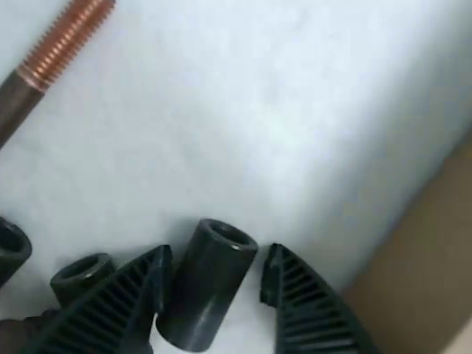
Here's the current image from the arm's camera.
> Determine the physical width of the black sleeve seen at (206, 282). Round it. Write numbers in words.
Two centimetres
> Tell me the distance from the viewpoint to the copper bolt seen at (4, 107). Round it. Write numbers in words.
Ten centimetres
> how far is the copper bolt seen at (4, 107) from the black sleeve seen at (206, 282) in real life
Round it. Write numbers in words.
Seven centimetres
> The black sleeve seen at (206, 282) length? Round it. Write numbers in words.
Four centimetres
